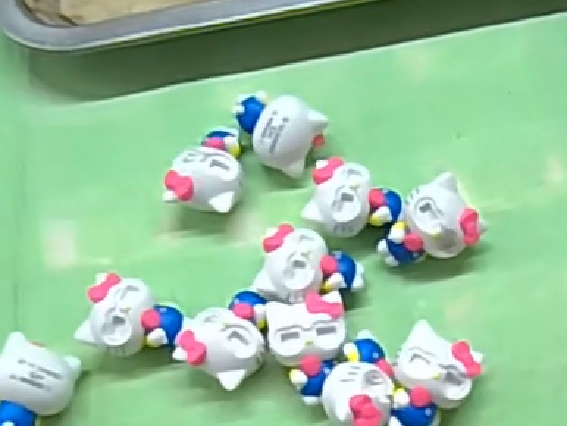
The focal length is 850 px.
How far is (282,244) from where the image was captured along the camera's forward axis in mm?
282

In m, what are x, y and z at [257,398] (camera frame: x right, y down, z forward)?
(-0.008, 0.062, 0.281)

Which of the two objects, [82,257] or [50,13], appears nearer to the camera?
[82,257]

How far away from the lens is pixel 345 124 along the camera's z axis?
0.315 metres

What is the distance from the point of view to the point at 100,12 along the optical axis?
35.4 centimetres

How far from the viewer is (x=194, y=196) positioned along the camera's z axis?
298mm

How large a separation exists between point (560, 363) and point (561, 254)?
3.9 centimetres

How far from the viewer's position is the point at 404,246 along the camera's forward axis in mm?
280

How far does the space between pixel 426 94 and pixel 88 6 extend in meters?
0.141

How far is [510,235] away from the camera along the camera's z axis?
0.947ft

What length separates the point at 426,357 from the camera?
0.256 metres

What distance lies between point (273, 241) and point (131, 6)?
12.8cm

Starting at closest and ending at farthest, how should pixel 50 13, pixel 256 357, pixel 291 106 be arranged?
pixel 256 357, pixel 291 106, pixel 50 13

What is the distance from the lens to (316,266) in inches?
10.93

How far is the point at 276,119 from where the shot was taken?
29.8 centimetres

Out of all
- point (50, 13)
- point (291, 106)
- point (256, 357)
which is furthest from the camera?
point (50, 13)

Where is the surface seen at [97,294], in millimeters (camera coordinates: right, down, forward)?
(-60, 27, 286)

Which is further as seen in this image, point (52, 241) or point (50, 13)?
point (50, 13)

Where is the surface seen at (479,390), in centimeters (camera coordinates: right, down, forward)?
(6.4, 5.8, 26.9)

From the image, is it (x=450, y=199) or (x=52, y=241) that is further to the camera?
(x=52, y=241)

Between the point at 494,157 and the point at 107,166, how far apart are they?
0.143 meters

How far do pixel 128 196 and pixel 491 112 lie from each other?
0.137 metres
